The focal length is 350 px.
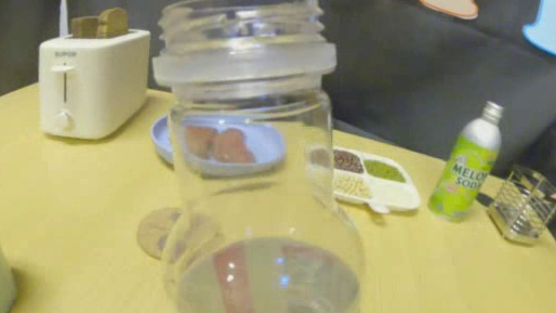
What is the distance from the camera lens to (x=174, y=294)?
0.09 meters

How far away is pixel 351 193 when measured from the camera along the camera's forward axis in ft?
1.47

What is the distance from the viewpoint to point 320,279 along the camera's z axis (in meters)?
0.09

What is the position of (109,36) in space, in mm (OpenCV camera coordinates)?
(-275, -238, 513)

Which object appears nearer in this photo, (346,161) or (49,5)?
(346,161)

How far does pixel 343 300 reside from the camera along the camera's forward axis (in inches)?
3.58

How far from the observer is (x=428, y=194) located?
0.52 meters

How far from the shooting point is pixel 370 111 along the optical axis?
830 mm

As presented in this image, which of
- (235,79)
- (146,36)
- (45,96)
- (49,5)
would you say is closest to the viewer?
(235,79)

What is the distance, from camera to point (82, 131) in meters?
0.49

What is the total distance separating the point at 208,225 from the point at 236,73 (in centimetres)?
4.4

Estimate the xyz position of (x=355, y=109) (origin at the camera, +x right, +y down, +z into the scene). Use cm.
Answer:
(18.6, -13.3, 84.3)

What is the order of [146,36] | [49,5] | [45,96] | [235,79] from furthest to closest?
1. [49,5]
2. [146,36]
3. [45,96]
4. [235,79]

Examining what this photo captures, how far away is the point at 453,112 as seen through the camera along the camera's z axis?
0.75m

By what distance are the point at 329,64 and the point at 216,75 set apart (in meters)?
0.03

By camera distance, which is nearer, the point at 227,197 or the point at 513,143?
the point at 227,197

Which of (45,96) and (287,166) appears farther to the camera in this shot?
(45,96)

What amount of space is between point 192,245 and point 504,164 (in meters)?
0.85

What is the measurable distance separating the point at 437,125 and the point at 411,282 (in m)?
0.56

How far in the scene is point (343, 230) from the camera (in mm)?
97

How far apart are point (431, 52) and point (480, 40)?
0.12 metres

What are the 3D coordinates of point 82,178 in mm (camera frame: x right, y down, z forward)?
(-254, 25, 413)
